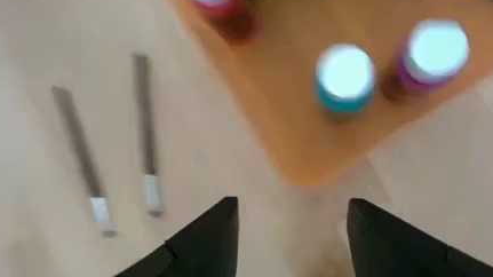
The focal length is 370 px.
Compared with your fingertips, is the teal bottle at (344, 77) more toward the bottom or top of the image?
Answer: The teal bottle at (344, 77) is nearer the top of the image than the fingertips.
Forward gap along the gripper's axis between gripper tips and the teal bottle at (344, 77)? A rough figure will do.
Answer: 0.09 m from the fingertips.
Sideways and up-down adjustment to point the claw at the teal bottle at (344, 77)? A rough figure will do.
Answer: Move the gripper 0.03 m to the right and 0.02 m up.
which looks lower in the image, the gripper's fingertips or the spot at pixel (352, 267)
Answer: The spot at pixel (352, 267) is lower in the image.
